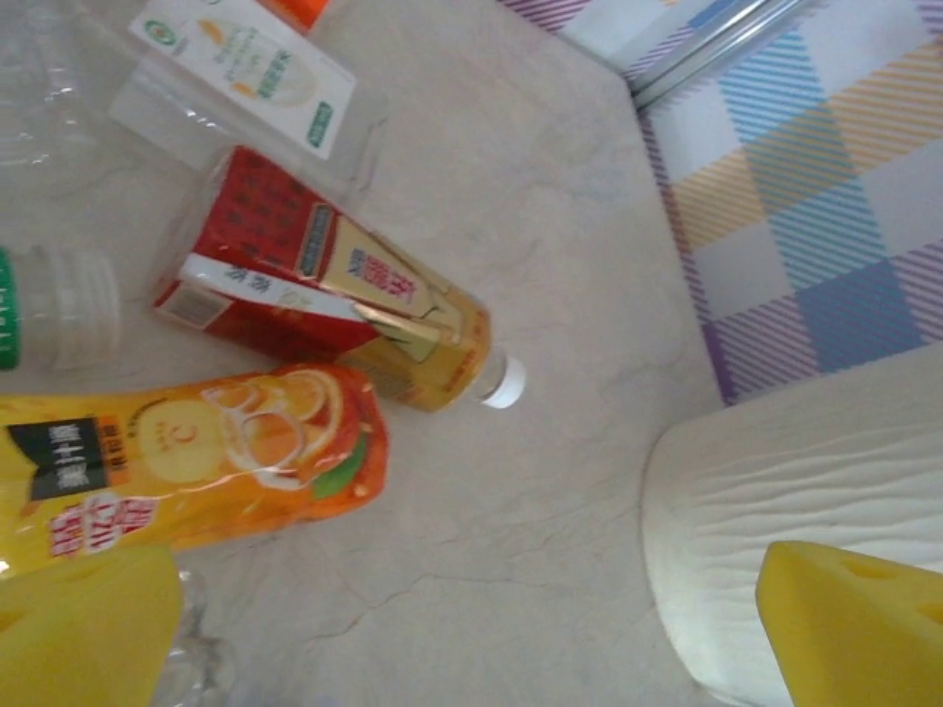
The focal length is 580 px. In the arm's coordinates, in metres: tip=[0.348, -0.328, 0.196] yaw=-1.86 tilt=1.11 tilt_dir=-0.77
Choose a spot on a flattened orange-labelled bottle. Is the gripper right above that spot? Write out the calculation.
Flattened orange-labelled bottle: at (223, 458)
Where the gripper would land: (140, 614)
Error right in the picture: about -0.002 m
Error up in the picture: about 0.043 m
Picture right, in the arm's axes = (cos(yaw), sin(yaw)) = (cos(-1.86), sin(-1.86)) = (-0.285, -0.958)
Picture up, in the arm's axes = (-sin(yaw), cos(yaw)) = (0.958, -0.285)
Move = error right * picture right + error up * picture up = -0.002 * (-0.285, -0.958) + 0.043 * (0.958, -0.285) = (0.042, -0.010) m
Goal = tip + move = (0.348, -0.328) + (0.042, -0.010) = (0.390, -0.338) m
Length of the move = sqrt(0.042^2 + (-0.010)^2) = 0.043 m
Lined up (within 0.02 m)? 0.043 >= 0.02, so no
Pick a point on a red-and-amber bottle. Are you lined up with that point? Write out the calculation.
Red-and-amber bottle: at (332, 295)
Where the gripper would land: (140, 614)
Error right in the picture: about 0.025 m
Error up in the picture: about 0.113 m
Picture right, in the arm's axes = (cos(yaw), sin(yaw)) = (cos(-1.86), sin(-1.86)) = (-0.285, -0.958)
Picture up, in the arm's axes = (-sin(yaw), cos(yaw)) = (0.958, -0.285)
Move = error right * picture right + error up * picture up = 0.025 * (-0.285, -0.958) + 0.113 * (0.958, -0.285) = (0.101, -0.056) m
Goal = tip + move = (0.348, -0.328) + (0.101, -0.056) = (0.449, -0.384) m
Length of the move = sqrt(0.101^2 + (-0.056)^2) = 0.115 m
Lined up (within 0.02 m)? 0.115 >= 0.02, so no
